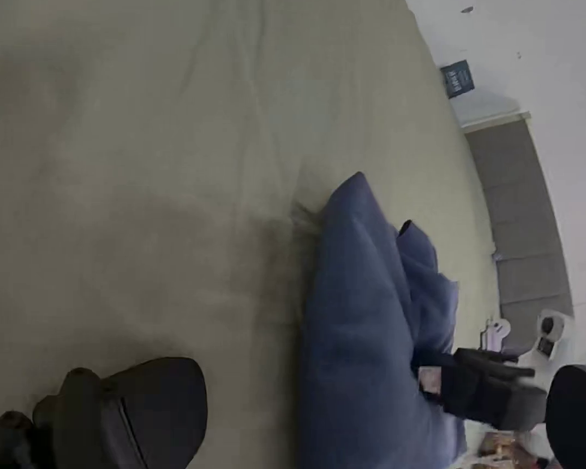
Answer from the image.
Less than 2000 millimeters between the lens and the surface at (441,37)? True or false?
True.

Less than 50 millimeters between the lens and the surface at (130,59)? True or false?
False.

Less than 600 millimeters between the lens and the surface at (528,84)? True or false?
False.

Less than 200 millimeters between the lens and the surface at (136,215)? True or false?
True.

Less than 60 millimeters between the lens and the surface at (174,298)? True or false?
False.

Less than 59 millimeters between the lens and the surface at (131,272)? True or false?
False.

